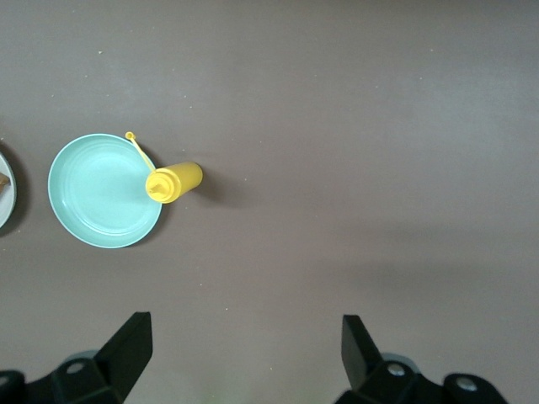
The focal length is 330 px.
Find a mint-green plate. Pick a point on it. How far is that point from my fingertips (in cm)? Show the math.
Where the fingertips would meet: pixel (250, 322), depth ≈ 16.4 cm
Mint-green plate: pixel (102, 202), depth ≈ 57.7 cm
Forward = object depth - fingertip depth = 57.7 - 16.4 = 41.3 cm
Right of the fingertips ≈ -29.0 cm
Down from the fingertips ≈ -6.2 cm
Total distance = √(forward² + right² + down²) = √(41.3² + (-29.0)² + (-6.2)²) = 50.8 cm
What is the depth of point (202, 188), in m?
0.573
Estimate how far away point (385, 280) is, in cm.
59.8
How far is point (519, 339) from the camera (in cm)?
61.3
